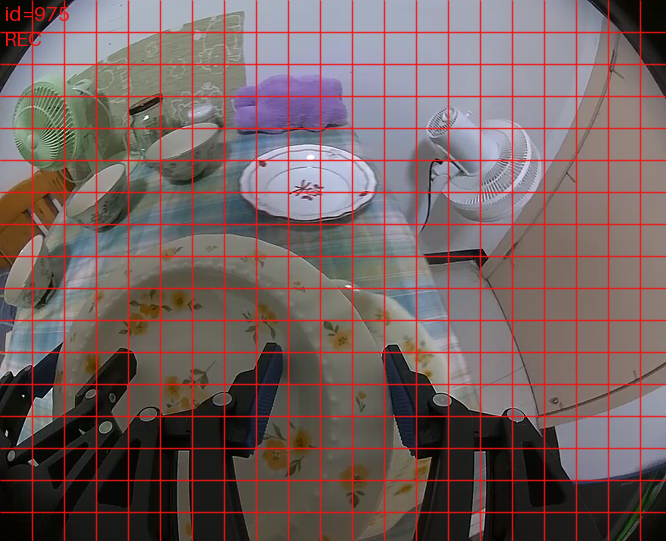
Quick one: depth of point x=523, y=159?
approx. 36.7 centimeters
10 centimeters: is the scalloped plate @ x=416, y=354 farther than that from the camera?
yep
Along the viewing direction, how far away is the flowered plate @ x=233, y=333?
approx. 13.3 centimeters
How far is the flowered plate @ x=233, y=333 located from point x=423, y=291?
approx. 19.8 centimeters
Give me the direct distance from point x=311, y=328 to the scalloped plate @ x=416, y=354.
approx. 11.8 centimeters
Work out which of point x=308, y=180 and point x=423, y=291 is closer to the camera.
point x=423, y=291
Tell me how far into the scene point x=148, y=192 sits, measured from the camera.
approx. 33.4 centimeters
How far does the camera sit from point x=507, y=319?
approx. 103.9 centimeters
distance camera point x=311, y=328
approx. 11.3 centimeters
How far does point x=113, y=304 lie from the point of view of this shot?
approx. 11.6 centimeters
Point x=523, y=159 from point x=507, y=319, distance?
approx. 92.9 centimeters
